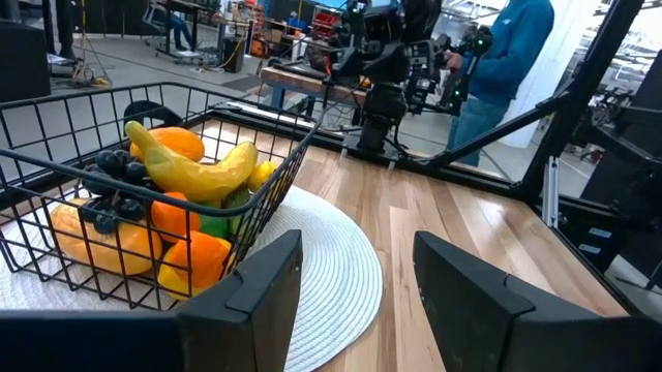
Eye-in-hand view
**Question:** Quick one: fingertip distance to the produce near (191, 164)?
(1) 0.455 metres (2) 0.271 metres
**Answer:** (2)

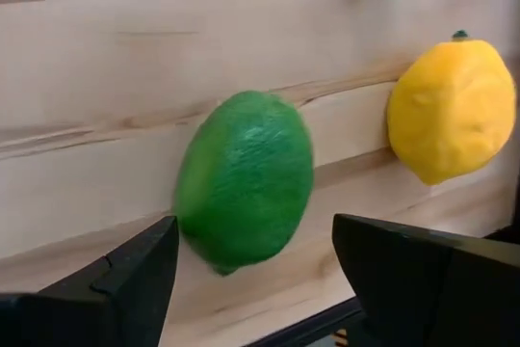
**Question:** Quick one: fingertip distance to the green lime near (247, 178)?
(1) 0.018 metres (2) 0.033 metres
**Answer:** (1)

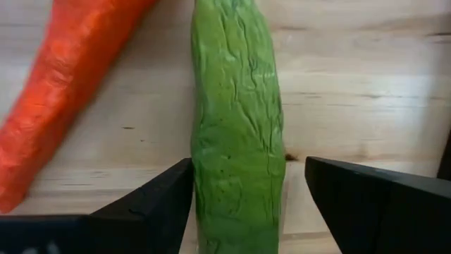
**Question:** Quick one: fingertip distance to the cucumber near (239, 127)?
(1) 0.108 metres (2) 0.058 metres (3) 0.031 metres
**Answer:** (3)

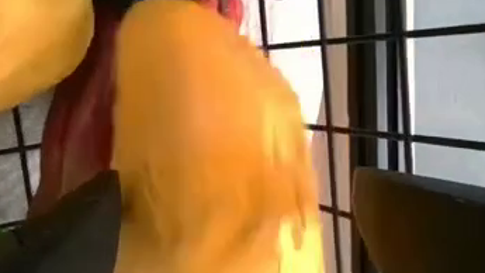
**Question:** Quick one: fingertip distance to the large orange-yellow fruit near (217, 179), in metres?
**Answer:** 0.009 metres.

